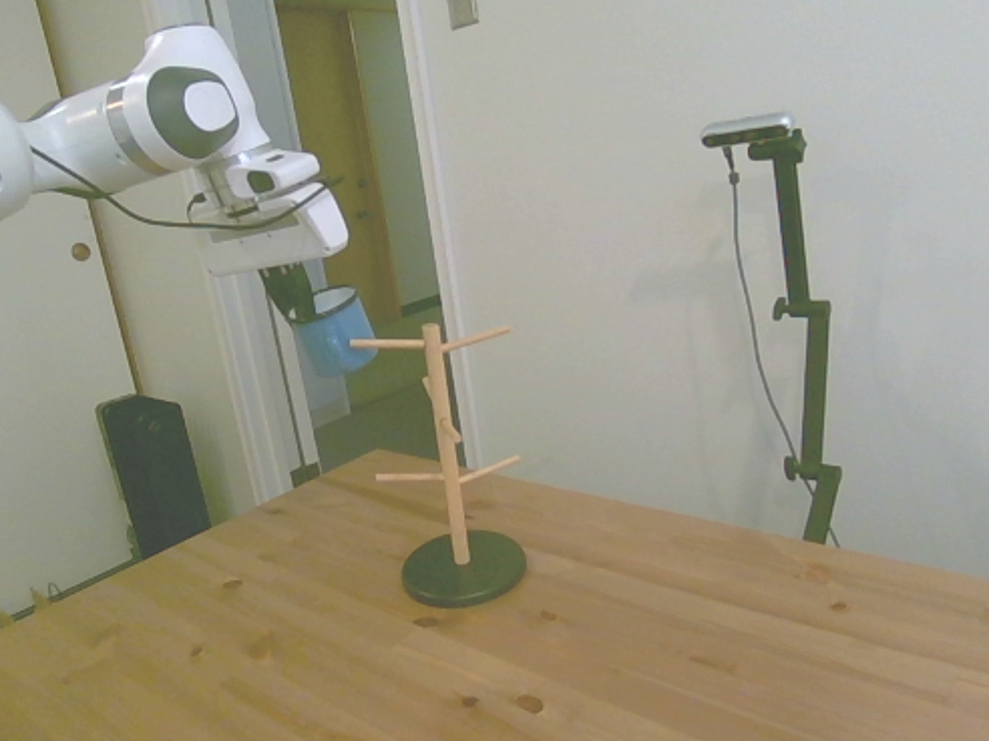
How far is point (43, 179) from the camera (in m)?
0.714
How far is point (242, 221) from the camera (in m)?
0.872
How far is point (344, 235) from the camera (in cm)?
84.5
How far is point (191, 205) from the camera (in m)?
0.918
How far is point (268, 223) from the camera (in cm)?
85.5
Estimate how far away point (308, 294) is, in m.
0.909
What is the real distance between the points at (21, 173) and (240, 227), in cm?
32.5
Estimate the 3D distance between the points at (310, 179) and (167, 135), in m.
0.159
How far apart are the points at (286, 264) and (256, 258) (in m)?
0.037
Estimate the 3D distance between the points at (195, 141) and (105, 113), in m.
0.081
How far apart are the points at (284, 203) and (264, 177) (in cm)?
3.3
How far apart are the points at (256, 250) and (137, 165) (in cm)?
16.4
